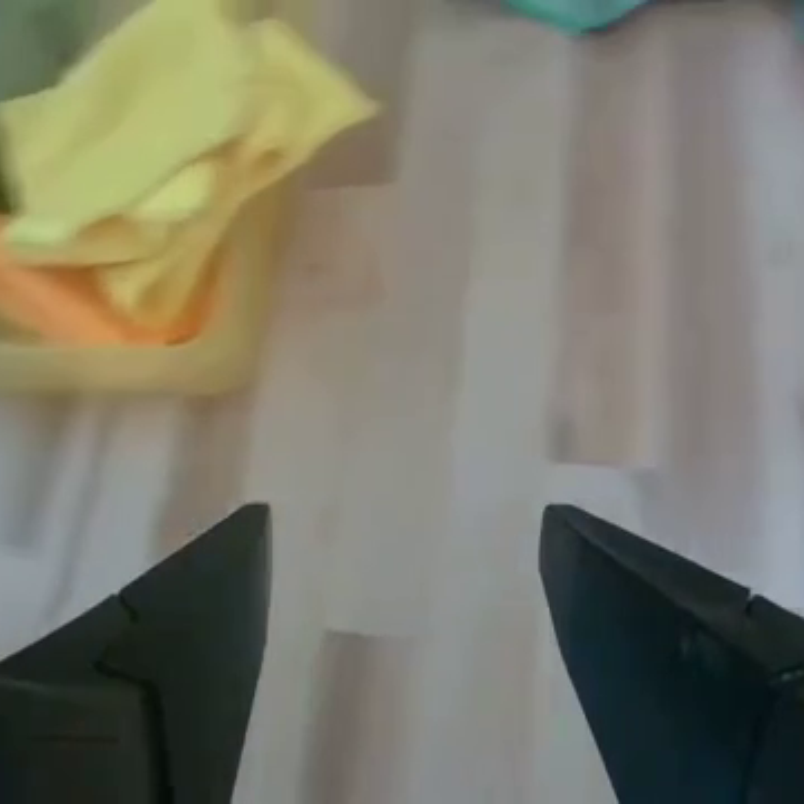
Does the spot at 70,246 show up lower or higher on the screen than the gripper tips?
higher
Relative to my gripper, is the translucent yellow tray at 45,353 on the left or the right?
left
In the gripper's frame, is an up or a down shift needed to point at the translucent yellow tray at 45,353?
down
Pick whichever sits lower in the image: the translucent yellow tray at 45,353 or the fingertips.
the fingertips
